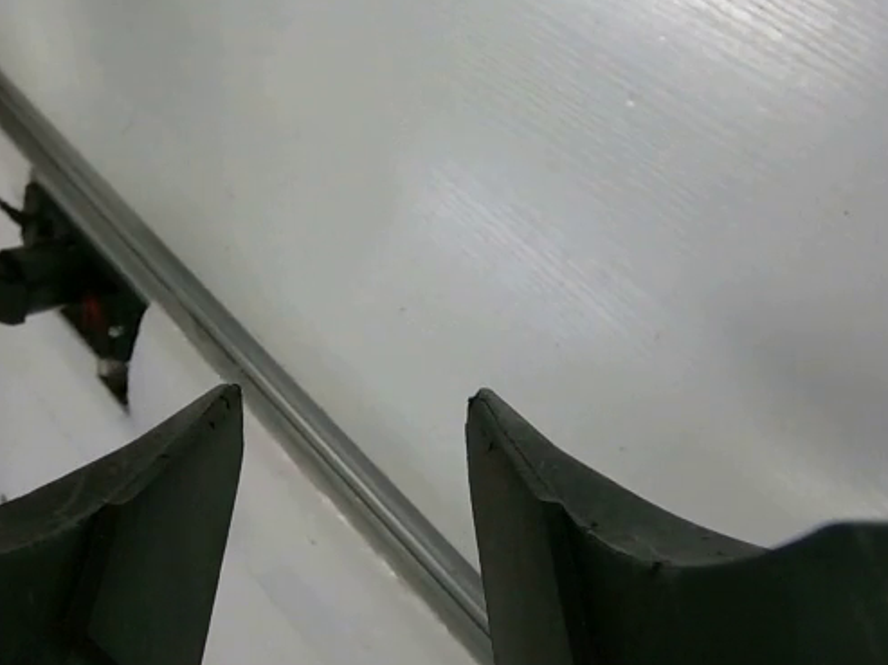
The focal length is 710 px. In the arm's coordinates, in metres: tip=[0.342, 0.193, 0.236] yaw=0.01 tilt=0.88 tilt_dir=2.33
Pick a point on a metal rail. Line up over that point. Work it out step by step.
Metal rail: at (377, 507)
Where the gripper would land: (685, 255)
Gap right in the picture ≈ -0.183 m
Gap up in the picture ≈ -0.197 m
Picture right, in the arm's axes = (cos(yaw), sin(yaw)) = (cos(0.01), sin(0.01)) = (1.000, 0.010)
Picture up, in the arm's axes = (-sin(yaw), cos(yaw)) = (-0.010, 1.000)
Move = gap right · picture right + gap up · picture up = -0.183 · (1.000, 0.010) + (-0.197) · (-0.010, 1.000) = (-0.181, -0.199) m
New position = tip + move = (0.342, 0.193) + (-0.181, -0.199) = (0.161, -0.006) m
Length of the move = √((-0.181)² + (-0.199)²) = 0.269 m
Lined up already (within 0.02 m)? 0.269 ≥ 0.02, so no
